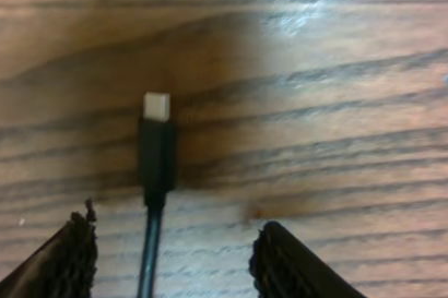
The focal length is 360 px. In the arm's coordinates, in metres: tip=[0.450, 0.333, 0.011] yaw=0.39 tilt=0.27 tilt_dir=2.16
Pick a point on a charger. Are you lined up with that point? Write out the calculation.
Charger: at (155, 149)
Spot straight below the gripper: (185, 216)
Error right in the image: about -0.008 m
Error up in the image: about 0.022 m
Image right, in the arm's axes = (cos(yaw), sin(yaw)) = (cos(0.39), sin(0.39)) = (0.925, 0.380)
Image up, in the arm's axes = (-sin(yaw), cos(yaw)) = (-0.380, 0.925)
Move = error right * image right + error up * image up = -0.008 * (0.925, 0.380) + 0.022 * (-0.380, 0.925) = (-0.016, 0.017) m
New position = tip + move = (0.450, 0.333) + (-0.016, 0.017) = (0.434, 0.350) m
Distance to move = sqrt((-0.016)^2 + 0.017^2) = 0.023 m
Lined up (within 0.02 m)? 0.023 >= 0.02, so no
